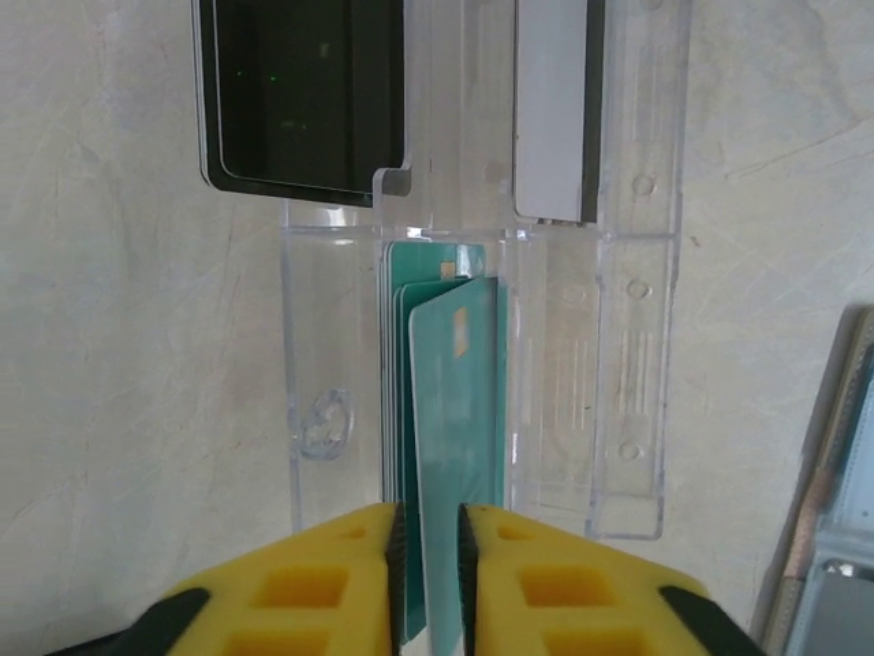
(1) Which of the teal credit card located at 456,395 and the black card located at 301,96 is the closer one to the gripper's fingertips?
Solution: The teal credit card
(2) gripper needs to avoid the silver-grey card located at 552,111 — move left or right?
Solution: Left
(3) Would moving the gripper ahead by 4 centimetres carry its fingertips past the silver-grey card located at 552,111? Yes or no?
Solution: No
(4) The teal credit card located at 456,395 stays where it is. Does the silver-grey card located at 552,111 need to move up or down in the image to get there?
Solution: Down
